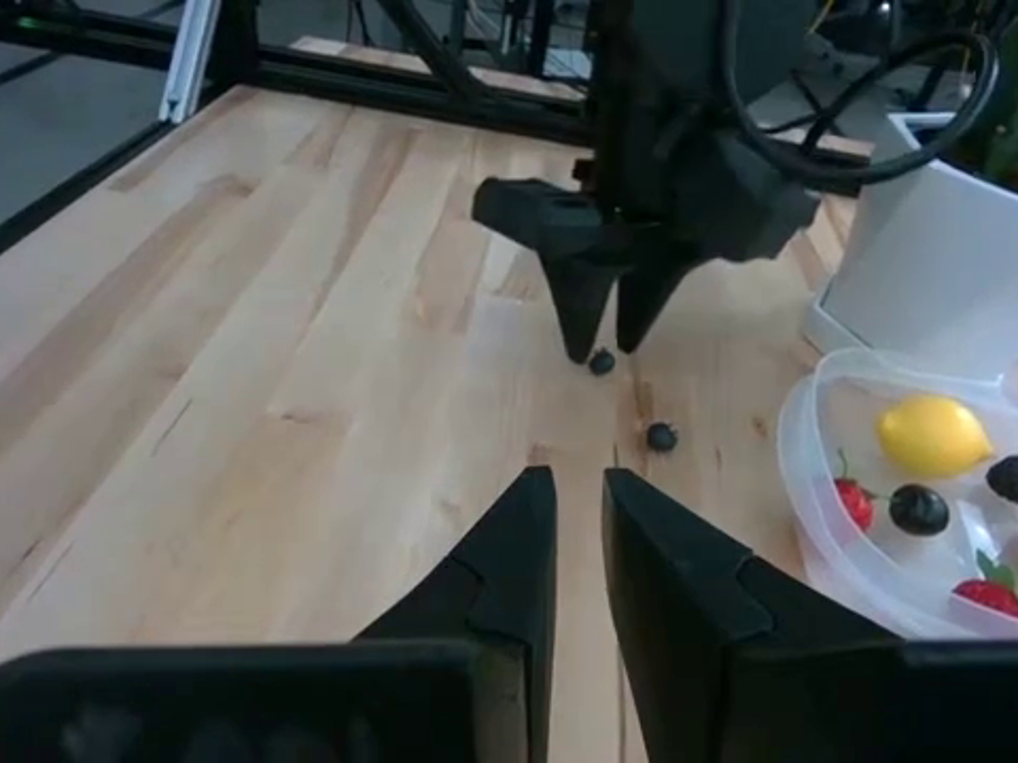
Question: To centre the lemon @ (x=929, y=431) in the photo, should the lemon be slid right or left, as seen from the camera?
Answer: left

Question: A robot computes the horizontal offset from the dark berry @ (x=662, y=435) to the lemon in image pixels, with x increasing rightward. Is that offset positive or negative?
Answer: positive

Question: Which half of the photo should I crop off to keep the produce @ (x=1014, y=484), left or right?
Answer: left

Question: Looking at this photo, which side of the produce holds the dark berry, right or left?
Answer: left

